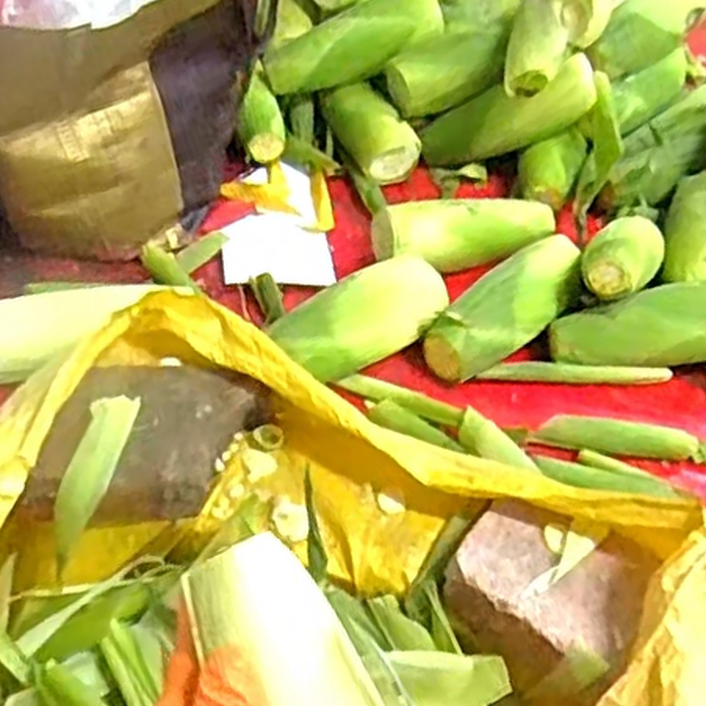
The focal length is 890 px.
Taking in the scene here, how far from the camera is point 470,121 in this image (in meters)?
0.979

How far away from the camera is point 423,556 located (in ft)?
2.115

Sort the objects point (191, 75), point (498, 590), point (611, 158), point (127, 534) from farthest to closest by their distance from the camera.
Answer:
point (611, 158) → point (191, 75) → point (127, 534) → point (498, 590)

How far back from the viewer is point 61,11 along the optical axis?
772mm

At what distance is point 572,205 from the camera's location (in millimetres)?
930

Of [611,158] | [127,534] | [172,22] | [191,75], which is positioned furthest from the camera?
[611,158]

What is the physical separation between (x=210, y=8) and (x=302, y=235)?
0.740 feet

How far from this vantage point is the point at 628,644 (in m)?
0.569

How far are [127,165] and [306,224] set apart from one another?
195 millimetres

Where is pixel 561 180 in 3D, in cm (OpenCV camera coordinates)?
(21.9, -18.1, 94.5)

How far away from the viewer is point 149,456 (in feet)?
2.056

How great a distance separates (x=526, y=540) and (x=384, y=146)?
48.9cm

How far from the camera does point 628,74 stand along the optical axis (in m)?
0.980

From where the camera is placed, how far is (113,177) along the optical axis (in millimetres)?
766

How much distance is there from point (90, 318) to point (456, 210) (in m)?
0.350

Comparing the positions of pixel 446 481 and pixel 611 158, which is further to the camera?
pixel 611 158

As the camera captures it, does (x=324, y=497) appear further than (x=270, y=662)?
Yes

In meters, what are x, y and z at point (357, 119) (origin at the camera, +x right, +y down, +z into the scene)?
(0.005, -0.250, 0.965)

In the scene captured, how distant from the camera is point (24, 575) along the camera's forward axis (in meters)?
0.674

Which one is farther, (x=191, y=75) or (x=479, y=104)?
(x=479, y=104)

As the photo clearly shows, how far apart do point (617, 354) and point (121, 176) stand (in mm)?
458

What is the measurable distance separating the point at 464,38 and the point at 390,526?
1.791 feet

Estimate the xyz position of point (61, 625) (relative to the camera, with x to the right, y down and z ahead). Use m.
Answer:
(-0.218, 0.204, 0.660)
